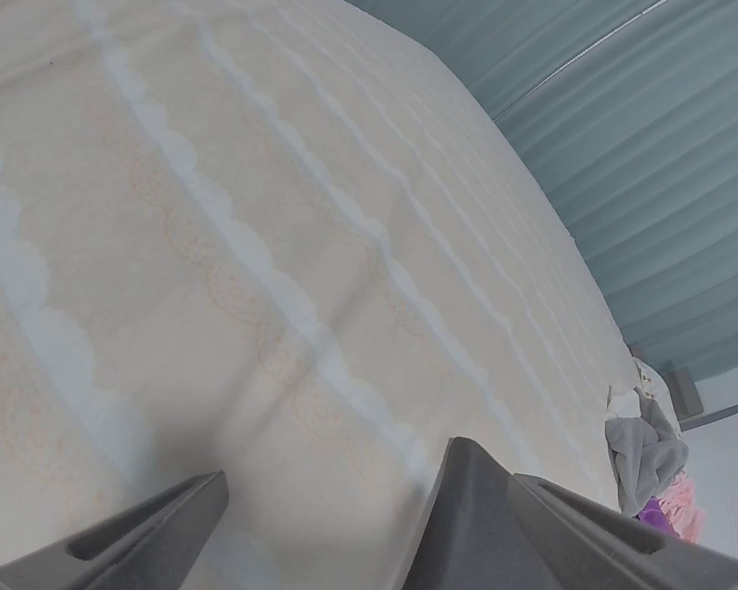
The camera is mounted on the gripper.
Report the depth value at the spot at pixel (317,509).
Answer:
I'd estimate 90 mm.
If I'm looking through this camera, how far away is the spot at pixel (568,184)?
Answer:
I'd estimate 1227 mm.
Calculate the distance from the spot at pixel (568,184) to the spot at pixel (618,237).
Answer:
336 mm
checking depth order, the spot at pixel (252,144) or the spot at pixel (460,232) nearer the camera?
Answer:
The spot at pixel (252,144), by the look of it.
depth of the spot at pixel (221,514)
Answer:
The camera is 72 mm from the spot at pixel (221,514).
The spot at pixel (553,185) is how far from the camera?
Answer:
1264 mm, roughly.
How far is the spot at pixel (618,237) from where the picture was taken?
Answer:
1188 mm, roughly.
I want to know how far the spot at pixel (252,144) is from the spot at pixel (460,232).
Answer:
Approximately 186 mm.
